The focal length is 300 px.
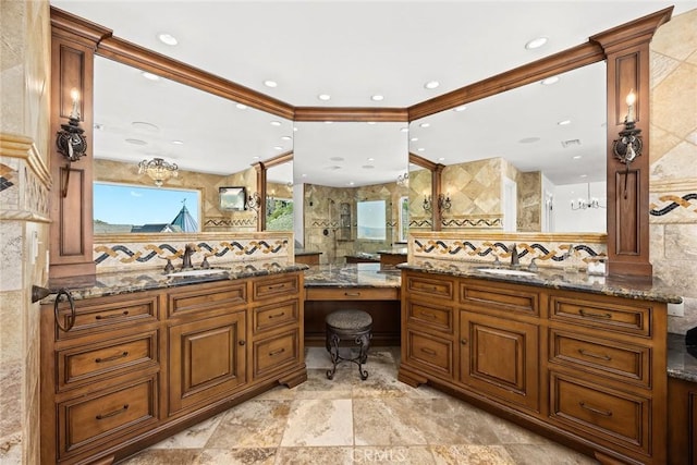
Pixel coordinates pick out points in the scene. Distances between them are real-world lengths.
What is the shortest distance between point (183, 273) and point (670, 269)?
3.11 m

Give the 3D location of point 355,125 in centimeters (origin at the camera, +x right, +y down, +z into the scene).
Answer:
(7, -113, 314)

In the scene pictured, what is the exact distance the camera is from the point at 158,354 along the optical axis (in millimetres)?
1696

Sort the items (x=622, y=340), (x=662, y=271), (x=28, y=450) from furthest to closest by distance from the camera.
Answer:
1. (x=662, y=271)
2. (x=622, y=340)
3. (x=28, y=450)

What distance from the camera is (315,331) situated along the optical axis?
10.5 ft

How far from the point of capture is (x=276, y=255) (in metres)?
2.95

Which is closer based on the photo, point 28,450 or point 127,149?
point 28,450

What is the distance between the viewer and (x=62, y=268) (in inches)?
68.7

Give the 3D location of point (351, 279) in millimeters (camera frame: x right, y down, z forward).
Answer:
(26, 450, 2855)

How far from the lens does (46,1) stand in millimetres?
1512

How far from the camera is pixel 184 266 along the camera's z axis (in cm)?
225

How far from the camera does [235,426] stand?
1.90 meters

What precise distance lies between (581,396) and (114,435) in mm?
2507

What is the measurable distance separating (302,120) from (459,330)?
2439mm

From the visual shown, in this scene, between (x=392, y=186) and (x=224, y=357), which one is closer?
(x=224, y=357)

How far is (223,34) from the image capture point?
1891 mm

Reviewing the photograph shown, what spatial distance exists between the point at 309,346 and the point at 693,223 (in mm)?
3110

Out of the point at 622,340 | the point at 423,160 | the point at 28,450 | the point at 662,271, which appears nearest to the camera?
the point at 28,450

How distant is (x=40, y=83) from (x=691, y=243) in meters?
3.57

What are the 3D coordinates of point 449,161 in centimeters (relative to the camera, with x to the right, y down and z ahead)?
(99, -70, 292)

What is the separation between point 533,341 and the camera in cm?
179

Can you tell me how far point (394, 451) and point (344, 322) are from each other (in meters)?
0.98
